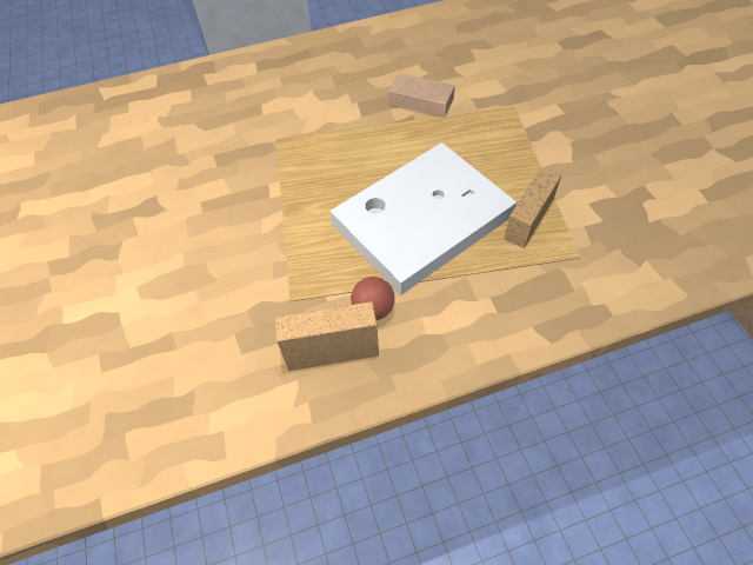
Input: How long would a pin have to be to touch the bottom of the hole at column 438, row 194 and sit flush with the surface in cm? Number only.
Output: 0.8
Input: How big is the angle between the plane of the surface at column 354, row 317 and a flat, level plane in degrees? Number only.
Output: 0
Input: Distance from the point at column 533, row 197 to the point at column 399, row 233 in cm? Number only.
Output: 14.3
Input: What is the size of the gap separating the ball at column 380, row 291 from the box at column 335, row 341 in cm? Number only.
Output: 0.6
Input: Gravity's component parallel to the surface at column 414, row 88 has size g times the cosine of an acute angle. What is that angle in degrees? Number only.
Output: 90
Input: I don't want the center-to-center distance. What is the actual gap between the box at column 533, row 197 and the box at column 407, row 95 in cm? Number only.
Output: 15.7
